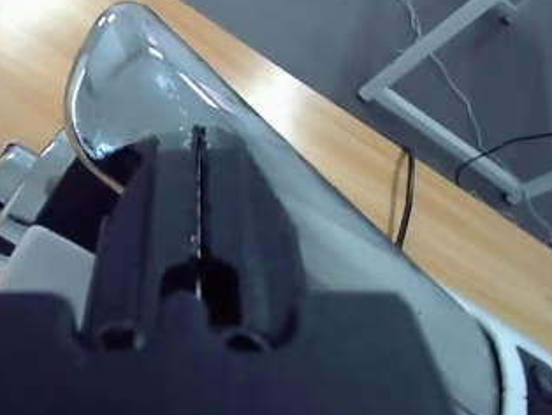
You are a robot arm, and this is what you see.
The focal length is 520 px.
Q: Find the real distance, not the image one, between the spot at pixel (450, 164) and the spot at pixel (254, 13).
A: 0.90 meters
Q: the depth at the spot at pixel (254, 13)?
A: 1.81 meters
Q: What distance separates the spot at pixel (528, 120) from the camera?
A: 2.56 meters
Q: Estimate the distance between the camera and the spot at pixel (537, 81).
A: 2.80 meters
Q: is the spot at pixel (522, 55) closer than 4 meters to the camera
(yes/no)
A: Yes
Q: The spot at pixel (475, 29) or the spot at pixel (450, 164), which one's closer?
A: The spot at pixel (450, 164)
Q: Check whether the distance from the camera to the spot at pixel (470, 53) exceeds 3 meters. (yes/no)
A: No
Q: How far apart, point to point, are the spot at pixel (475, 29) and the spot at pixel (522, 55)?
A: 0.32 meters
